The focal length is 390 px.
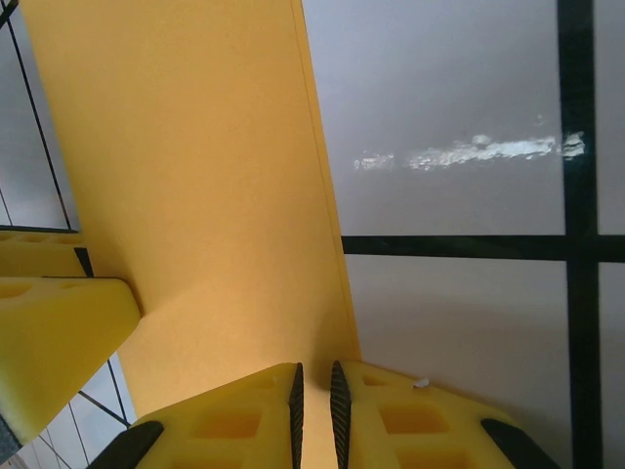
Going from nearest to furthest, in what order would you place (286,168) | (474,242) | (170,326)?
(474,242) → (286,168) → (170,326)

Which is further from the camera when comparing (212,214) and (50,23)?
(50,23)

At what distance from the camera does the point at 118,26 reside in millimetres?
107

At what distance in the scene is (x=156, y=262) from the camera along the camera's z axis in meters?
0.124

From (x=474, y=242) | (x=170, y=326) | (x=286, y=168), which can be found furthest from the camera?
(x=170, y=326)

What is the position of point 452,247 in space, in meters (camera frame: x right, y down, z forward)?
(0.025, 0.002, 0.068)

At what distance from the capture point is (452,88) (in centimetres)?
6.1

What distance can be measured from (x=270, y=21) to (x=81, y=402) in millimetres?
268

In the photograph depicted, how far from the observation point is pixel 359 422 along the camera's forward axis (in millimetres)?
64

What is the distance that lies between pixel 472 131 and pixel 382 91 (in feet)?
0.057

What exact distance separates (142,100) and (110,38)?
0.021 m

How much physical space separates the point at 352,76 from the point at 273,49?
0.065 ft

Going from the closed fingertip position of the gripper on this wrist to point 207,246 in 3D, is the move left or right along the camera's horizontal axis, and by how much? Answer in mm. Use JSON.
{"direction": "left", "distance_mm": 31}

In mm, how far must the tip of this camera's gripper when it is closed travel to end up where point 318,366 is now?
3

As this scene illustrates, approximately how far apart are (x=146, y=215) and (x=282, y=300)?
0.056 meters

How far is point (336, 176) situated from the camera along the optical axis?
0.079m

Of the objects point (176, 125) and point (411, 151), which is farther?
point (176, 125)

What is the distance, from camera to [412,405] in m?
0.070

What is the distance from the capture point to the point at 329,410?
0.095 metres

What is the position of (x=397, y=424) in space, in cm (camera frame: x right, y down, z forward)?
(1.6, 3.4, 7.1)

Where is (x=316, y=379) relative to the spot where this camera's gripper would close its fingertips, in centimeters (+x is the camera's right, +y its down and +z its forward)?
(-0.1, 0.1, 0.3)

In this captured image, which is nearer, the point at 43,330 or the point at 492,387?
the point at 492,387

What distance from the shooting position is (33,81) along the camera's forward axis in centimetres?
16.4

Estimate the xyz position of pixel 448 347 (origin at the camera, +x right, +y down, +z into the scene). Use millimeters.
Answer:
(26, 21, 73)

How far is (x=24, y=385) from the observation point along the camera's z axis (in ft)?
0.288

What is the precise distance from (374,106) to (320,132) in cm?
1.3

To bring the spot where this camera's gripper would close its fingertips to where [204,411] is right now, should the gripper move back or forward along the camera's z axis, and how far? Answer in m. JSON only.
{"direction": "back", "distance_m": 0.024}
